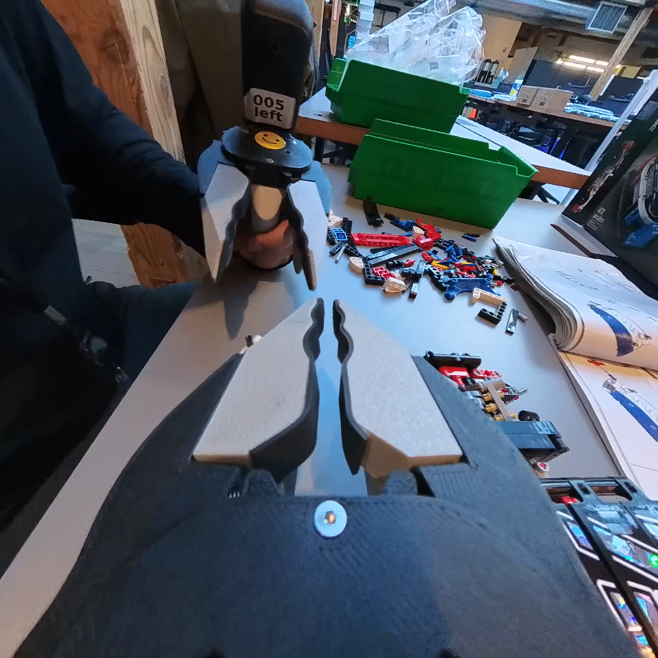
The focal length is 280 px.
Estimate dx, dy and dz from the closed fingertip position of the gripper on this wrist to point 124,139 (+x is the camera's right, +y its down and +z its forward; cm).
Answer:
(-22.7, -19.7, 15.5)

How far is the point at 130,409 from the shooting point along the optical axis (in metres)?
0.18

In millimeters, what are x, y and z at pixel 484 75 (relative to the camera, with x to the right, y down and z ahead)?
(2678, -4361, 4757)

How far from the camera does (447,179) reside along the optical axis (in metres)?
0.46

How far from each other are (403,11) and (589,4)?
3055 millimetres

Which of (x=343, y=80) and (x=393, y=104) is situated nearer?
(x=343, y=80)

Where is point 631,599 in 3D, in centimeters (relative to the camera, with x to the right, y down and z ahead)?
(10.1, 9.0, 9.2)

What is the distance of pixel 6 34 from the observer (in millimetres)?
185

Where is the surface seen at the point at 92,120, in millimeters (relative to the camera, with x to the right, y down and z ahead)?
(-246, -217, 288)

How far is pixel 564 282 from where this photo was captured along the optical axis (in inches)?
14.16

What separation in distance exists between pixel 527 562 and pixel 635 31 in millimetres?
8226

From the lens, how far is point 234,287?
289 mm

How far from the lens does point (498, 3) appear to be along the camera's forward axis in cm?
480.8

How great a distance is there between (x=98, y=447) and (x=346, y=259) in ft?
0.99

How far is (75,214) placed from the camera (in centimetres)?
35.4

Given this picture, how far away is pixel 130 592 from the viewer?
4.1 cm

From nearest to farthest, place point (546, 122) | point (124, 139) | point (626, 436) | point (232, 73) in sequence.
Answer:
point (626, 436)
point (124, 139)
point (232, 73)
point (546, 122)

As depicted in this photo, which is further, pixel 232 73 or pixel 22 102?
pixel 232 73

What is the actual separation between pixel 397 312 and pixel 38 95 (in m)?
0.38

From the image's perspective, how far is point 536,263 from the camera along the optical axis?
1.349ft

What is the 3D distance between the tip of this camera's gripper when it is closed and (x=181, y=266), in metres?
0.99

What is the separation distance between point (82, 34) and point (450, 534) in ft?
3.22

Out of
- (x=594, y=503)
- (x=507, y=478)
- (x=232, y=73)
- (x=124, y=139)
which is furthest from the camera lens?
(x=232, y=73)

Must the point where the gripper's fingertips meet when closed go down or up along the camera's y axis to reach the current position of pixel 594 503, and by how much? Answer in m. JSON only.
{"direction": "down", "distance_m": 0.087}

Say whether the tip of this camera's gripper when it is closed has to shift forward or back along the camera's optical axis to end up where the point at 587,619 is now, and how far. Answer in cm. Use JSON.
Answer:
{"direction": "back", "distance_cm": 11.1}

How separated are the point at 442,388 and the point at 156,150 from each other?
0.40 m
